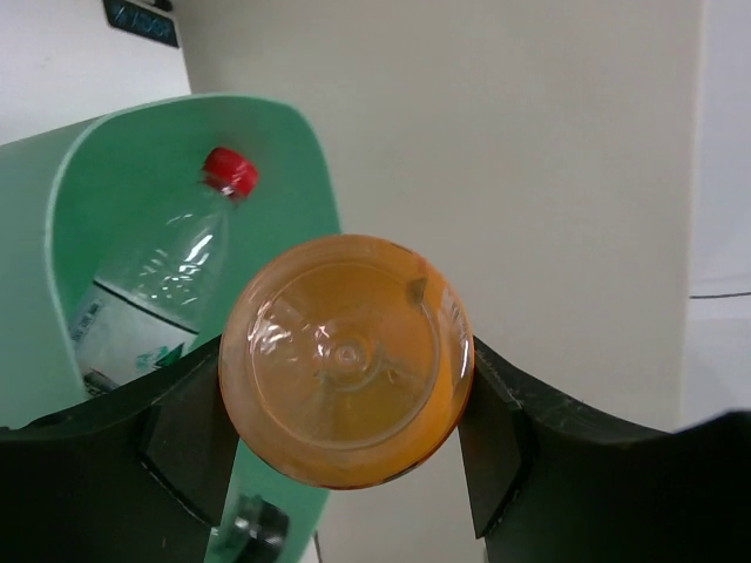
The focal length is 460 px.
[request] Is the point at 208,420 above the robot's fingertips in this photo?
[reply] No.
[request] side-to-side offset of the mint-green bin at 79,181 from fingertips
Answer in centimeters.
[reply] Roughly 13.5 cm to the left.
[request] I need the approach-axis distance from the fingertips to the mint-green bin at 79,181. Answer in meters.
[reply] Approx. 0.097 m.
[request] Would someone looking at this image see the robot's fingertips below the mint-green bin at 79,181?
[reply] Yes.
